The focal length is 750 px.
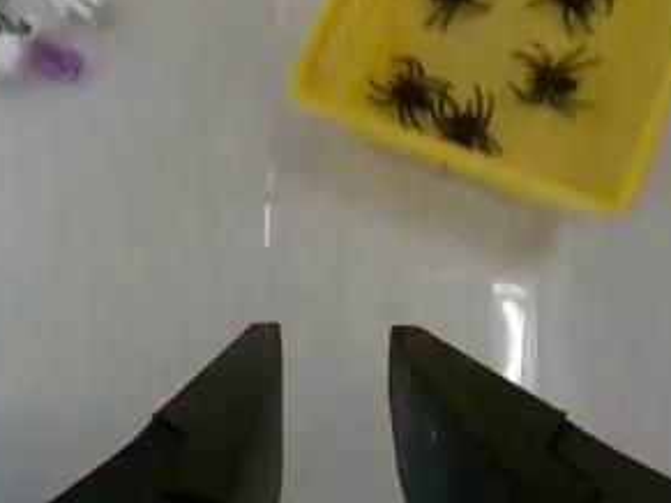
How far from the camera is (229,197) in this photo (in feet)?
0.956

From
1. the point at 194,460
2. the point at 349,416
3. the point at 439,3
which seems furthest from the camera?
the point at 439,3

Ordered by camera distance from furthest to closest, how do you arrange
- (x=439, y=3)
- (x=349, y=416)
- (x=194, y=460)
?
(x=439, y=3) > (x=349, y=416) > (x=194, y=460)

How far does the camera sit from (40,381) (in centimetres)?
28.0

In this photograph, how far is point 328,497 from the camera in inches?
10.62

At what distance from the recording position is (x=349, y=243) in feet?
0.941

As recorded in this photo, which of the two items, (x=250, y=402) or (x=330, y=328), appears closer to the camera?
(x=250, y=402)

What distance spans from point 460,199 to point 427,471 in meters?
0.207

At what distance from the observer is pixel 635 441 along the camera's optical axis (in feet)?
0.890

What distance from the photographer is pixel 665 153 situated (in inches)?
11.43

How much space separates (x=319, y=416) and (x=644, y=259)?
132mm

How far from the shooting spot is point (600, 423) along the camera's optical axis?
0.273m

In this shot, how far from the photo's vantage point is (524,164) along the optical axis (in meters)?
0.284

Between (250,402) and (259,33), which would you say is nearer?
(250,402)

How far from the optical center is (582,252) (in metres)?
0.284

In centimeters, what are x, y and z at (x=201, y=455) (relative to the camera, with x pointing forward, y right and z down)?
(6.7, -1.2, 1.8)

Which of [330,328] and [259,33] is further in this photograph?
[259,33]

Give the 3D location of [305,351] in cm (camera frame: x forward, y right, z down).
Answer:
(28.0, -1.2, 3.7)

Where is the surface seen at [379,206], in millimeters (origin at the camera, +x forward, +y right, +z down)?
(289, 16, -17)

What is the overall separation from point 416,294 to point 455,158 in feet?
0.217

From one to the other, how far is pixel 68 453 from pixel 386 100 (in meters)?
0.181

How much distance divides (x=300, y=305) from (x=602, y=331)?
0.359 ft

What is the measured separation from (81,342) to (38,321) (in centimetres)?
2.0
